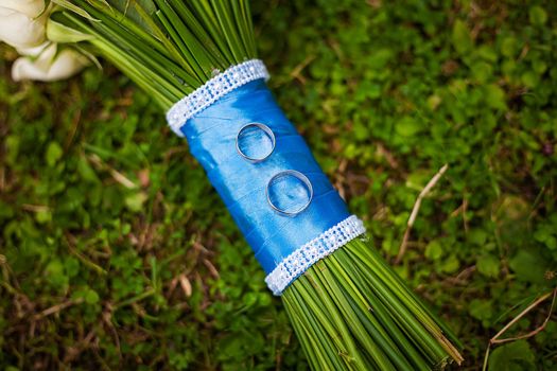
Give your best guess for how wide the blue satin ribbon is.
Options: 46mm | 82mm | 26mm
46mm

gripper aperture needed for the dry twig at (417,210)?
4mm

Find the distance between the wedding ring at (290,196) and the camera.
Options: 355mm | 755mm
355mm

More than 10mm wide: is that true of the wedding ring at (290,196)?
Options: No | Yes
Yes

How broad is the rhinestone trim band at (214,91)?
9mm

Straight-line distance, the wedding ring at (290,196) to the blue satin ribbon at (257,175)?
18mm

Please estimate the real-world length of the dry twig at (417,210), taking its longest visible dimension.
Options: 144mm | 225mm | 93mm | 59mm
59mm

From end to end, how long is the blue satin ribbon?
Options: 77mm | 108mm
77mm

